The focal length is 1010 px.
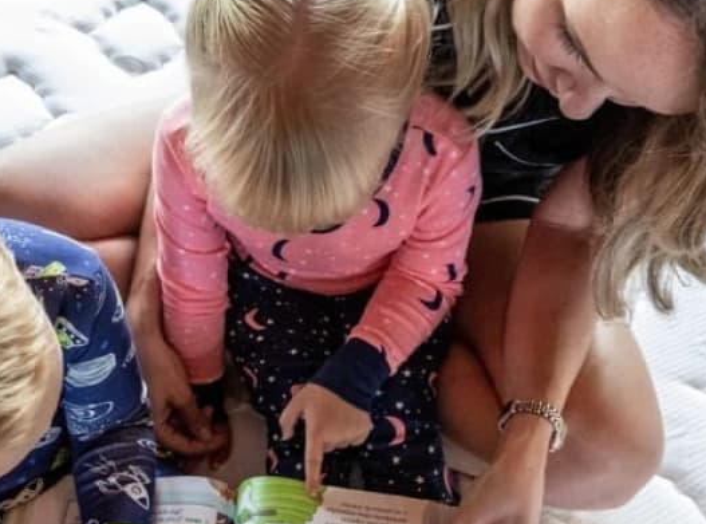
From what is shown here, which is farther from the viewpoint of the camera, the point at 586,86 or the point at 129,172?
the point at 129,172

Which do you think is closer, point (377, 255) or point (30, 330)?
point (30, 330)

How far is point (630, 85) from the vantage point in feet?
1.84

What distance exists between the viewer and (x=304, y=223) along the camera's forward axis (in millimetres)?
623

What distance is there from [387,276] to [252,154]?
0.21 m

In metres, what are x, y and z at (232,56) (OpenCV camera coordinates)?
(-0.07, -0.12, 0.57)

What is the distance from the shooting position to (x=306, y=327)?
80 cm

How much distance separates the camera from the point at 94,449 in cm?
70

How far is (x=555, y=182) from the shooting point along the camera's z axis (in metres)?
0.77

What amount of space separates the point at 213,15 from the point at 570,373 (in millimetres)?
363

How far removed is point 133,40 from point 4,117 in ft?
0.55

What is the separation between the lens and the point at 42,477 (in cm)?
73

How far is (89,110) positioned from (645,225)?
1.93ft

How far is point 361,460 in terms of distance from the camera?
2.57 ft

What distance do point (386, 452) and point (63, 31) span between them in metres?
0.60

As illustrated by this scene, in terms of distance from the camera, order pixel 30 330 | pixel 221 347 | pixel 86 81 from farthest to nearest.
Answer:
pixel 86 81
pixel 221 347
pixel 30 330

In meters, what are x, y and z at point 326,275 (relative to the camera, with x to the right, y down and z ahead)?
(-0.02, 0.01, 0.79)

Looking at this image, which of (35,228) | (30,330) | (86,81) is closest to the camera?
(30,330)

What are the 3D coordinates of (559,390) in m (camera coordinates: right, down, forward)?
(0.15, 0.09, 0.74)

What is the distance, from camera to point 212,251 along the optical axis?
0.75m

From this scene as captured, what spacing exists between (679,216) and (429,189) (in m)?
0.17

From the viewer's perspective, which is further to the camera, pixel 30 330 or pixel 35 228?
pixel 35 228

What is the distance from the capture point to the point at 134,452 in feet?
2.30
